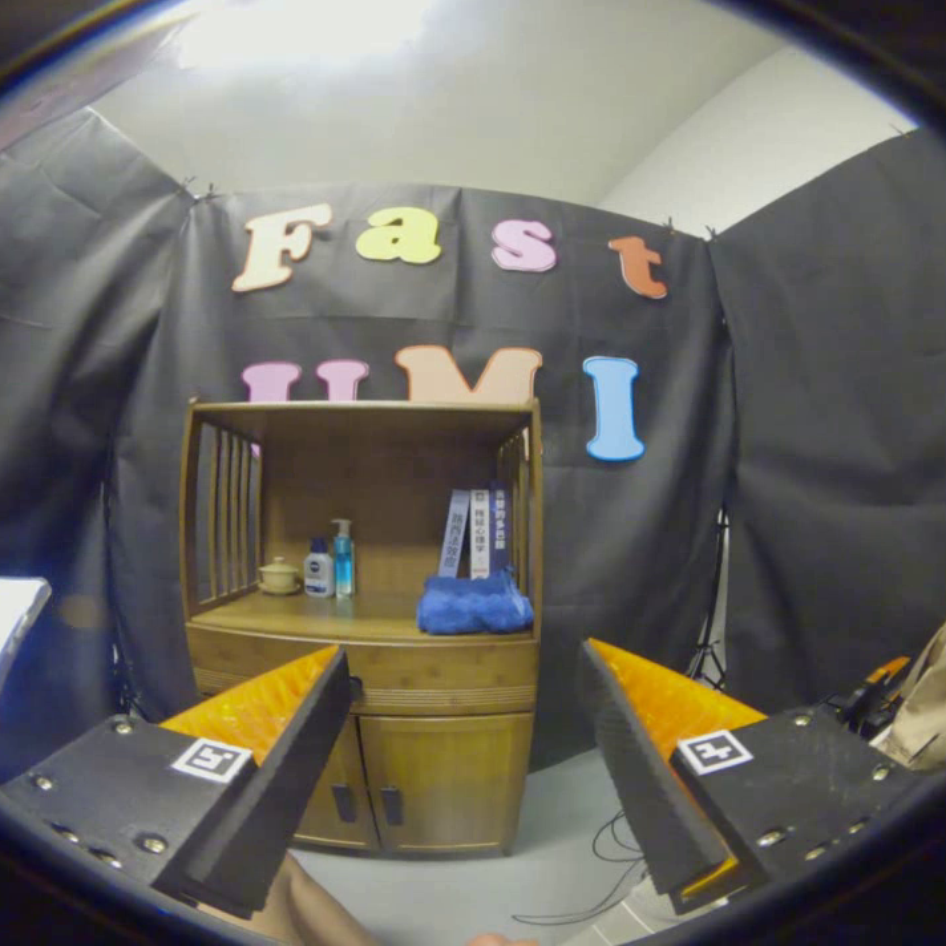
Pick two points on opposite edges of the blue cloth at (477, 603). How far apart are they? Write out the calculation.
Real size ≈ 16.9 cm
Edge pixels: (417, 610), (527, 598)
Apparent size = sqrt((527 - 417)^2 + (610 - 598)^2) = 111 px
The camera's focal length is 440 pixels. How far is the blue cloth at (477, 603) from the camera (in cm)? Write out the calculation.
Distance from the camera = focal length * real size / apparent size = 440 * 16.9 / 111 = 67.0 cm
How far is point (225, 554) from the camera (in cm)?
75.6
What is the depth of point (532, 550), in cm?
65.7
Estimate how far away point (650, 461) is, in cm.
112.1
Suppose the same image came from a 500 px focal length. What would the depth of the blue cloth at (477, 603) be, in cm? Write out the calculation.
Distance from the camera = focal length * real size / apparent size = 500 * 16.9 / 111 = 76.1 cm
